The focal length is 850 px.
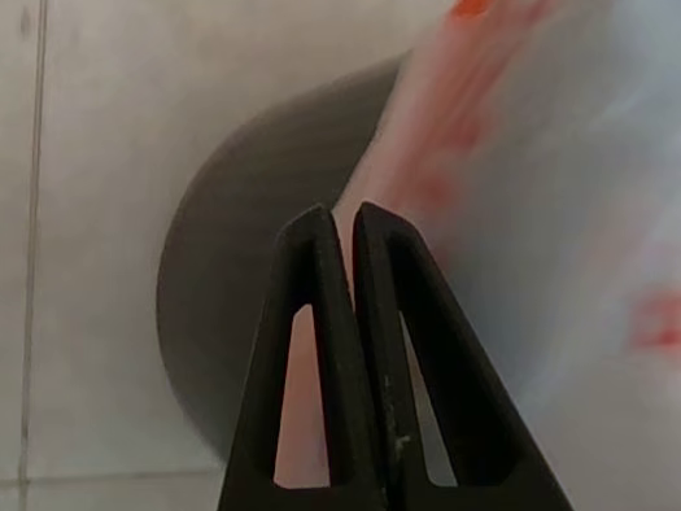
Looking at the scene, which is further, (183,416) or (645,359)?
(183,416)

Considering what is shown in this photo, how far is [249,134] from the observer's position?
1.220 feet

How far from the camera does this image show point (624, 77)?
0.10m

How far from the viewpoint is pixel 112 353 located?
1.205 feet

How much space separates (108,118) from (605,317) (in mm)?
302

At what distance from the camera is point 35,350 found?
35.2 cm

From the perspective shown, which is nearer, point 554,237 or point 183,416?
point 554,237

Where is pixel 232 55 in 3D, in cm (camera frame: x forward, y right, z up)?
(38.2, -5.0, 9.1)

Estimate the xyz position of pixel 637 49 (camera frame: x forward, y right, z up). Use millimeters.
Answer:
(98, 33, 23)

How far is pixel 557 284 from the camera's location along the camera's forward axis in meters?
0.10

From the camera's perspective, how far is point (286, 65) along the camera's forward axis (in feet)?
1.29

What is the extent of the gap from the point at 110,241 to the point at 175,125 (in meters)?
0.06

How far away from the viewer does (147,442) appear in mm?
377

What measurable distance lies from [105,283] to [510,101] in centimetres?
28.6

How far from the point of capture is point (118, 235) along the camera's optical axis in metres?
0.36

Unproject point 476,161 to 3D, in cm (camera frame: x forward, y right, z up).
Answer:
(11.0, 1.7, 1.2)

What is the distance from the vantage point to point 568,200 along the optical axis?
0.10 m

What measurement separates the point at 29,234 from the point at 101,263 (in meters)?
0.03

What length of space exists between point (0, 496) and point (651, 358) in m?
0.33
